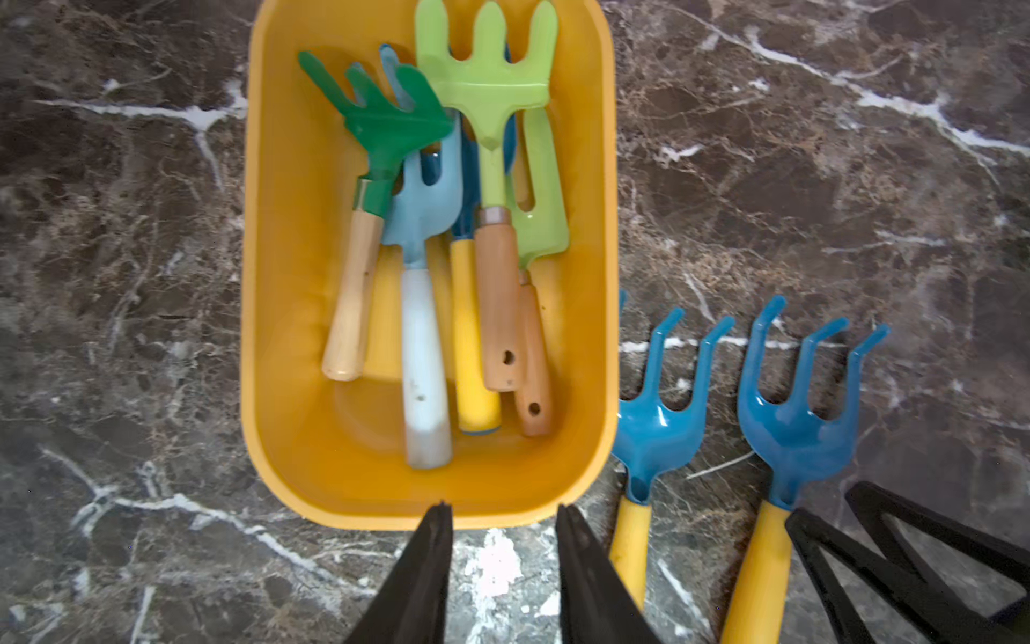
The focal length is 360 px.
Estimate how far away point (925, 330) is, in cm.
23.5
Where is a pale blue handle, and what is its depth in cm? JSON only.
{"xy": [427, 417], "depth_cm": 19.4}
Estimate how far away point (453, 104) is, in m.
0.19
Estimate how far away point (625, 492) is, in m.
0.21
